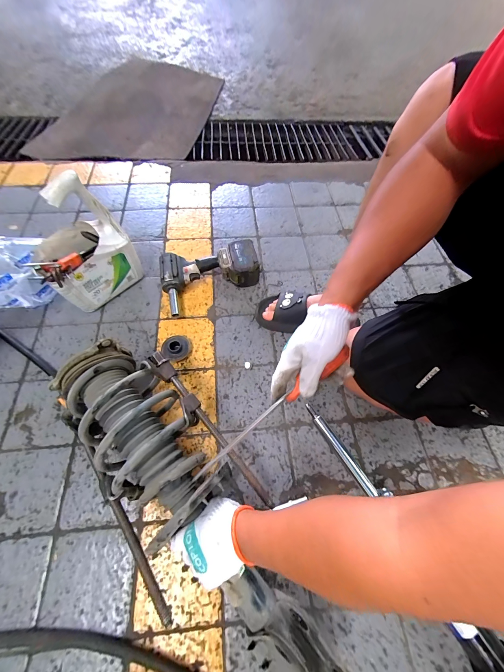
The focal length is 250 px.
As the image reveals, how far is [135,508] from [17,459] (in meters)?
0.28

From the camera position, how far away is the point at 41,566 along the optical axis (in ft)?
1.51

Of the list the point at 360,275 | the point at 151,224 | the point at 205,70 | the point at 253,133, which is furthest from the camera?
the point at 205,70

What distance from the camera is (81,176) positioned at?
3.444 ft

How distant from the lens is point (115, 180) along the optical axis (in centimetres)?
104.3

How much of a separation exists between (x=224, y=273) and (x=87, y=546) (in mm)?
669

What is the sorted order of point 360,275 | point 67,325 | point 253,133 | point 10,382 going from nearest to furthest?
1. point 360,275
2. point 10,382
3. point 67,325
4. point 253,133

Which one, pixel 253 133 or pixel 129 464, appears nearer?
pixel 129 464

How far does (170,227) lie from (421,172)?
0.78 meters

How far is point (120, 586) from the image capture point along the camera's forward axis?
45.1cm

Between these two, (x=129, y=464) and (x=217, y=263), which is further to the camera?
(x=217, y=263)

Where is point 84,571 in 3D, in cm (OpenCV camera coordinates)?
(-30.2, 42.4, 45.9)

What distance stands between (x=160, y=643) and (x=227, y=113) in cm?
194.1

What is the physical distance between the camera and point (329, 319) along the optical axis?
32.4 centimetres

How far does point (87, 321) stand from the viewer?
70.7 cm

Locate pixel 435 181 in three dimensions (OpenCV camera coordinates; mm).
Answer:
(212, -178, 293)

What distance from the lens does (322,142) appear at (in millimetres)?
1244

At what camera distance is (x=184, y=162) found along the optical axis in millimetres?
1086

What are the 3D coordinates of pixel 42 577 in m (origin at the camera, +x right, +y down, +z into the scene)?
(-0.375, 0.431, 0.455)

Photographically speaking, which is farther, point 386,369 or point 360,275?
point 386,369

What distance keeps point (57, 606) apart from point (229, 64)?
7.903 feet

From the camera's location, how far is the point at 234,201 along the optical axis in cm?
93.7

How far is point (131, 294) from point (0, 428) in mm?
426
